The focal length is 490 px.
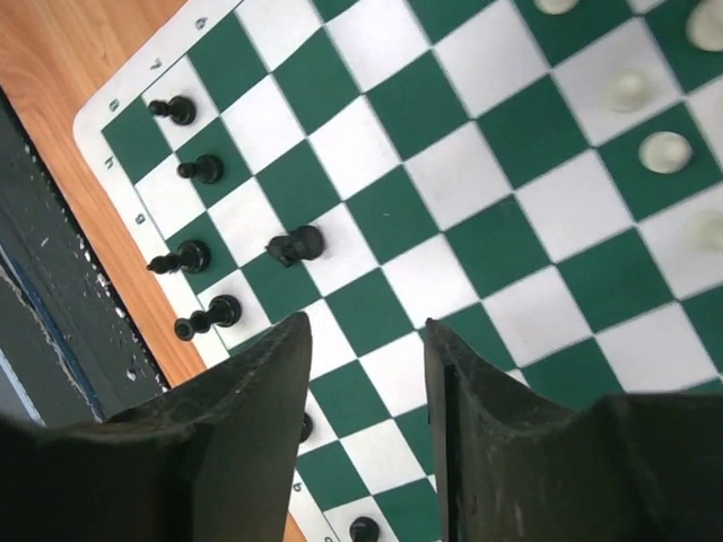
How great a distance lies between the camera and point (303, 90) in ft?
0.783

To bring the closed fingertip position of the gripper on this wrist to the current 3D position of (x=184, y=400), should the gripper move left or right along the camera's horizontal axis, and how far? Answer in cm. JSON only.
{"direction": "left", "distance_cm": 3.2}

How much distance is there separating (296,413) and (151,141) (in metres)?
0.208

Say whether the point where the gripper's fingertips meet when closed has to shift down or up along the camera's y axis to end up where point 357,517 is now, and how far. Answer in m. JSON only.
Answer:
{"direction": "down", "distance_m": 0.126}

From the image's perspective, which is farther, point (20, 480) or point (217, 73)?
point (217, 73)

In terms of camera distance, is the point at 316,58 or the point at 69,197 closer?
the point at 316,58

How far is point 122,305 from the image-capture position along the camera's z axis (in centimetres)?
31.7

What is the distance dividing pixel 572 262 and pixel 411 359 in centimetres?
9.2

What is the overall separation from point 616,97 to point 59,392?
1.266 ft

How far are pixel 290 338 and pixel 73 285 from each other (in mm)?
263

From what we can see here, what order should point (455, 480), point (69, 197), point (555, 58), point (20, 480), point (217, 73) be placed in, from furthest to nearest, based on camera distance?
point (69, 197)
point (217, 73)
point (555, 58)
point (455, 480)
point (20, 480)

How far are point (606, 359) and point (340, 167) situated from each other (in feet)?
0.504

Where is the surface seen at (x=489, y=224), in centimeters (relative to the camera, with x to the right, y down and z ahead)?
(5.9, -2.1, 21.9)

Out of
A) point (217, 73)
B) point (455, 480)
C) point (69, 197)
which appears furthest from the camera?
point (69, 197)

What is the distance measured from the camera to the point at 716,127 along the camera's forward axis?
7.10 inches

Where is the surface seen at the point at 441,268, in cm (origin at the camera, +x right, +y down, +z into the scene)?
(3.8, -0.1, 23.2)

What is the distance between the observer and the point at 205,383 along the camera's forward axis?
94mm

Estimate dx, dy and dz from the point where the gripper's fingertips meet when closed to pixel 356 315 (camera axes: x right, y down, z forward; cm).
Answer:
(-0.4, 0.6, 10.5)

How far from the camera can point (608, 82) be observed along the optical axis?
7.49 inches

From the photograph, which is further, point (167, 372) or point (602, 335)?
point (167, 372)

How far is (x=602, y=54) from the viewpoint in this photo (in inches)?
7.45

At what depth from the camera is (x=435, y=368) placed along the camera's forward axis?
0.377 ft

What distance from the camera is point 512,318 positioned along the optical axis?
0.225m

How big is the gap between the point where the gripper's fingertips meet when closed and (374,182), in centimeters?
10.5

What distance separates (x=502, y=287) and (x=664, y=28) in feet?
0.400

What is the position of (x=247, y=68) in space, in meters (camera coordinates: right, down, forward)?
(-0.057, -0.103, 0.247)

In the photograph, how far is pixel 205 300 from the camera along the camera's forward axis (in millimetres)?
288
